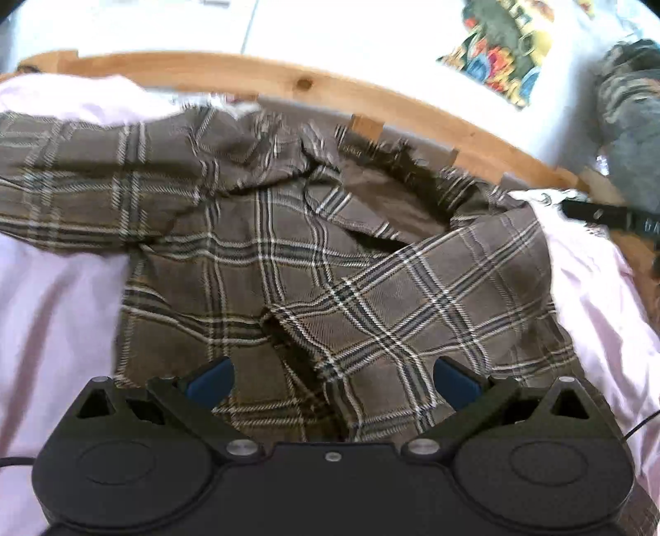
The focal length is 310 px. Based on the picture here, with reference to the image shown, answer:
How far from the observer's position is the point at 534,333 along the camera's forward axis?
0.961 feet

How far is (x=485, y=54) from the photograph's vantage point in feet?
1.327

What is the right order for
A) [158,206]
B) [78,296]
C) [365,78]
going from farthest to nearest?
[365,78]
[158,206]
[78,296]

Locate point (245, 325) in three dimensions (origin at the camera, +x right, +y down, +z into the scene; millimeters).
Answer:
(-62, 29, 213)

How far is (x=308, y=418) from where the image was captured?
18.4cm

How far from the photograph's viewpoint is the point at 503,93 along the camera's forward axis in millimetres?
457

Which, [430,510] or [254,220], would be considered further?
[254,220]

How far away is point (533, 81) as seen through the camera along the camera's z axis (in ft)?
1.425

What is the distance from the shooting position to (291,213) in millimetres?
286

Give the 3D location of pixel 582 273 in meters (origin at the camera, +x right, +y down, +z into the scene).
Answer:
(0.367, -0.016, 0.349)

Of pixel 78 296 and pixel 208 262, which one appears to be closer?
pixel 78 296

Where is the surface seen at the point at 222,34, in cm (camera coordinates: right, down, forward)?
(-17.2, -38.5, 33.9)

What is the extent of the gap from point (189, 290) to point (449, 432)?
0.195 metres

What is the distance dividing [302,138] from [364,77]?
0.657 feet

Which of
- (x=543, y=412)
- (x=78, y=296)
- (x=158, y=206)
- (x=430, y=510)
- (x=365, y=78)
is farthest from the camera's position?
(x=365, y=78)

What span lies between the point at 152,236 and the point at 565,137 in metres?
0.813

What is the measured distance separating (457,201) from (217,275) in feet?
0.960

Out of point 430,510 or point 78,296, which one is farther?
point 78,296

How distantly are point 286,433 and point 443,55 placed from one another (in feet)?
1.923

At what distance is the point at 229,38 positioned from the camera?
0.348 m

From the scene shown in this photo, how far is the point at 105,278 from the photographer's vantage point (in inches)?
6.73

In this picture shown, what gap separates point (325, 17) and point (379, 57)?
0.114m

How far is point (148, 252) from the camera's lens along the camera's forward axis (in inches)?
7.82
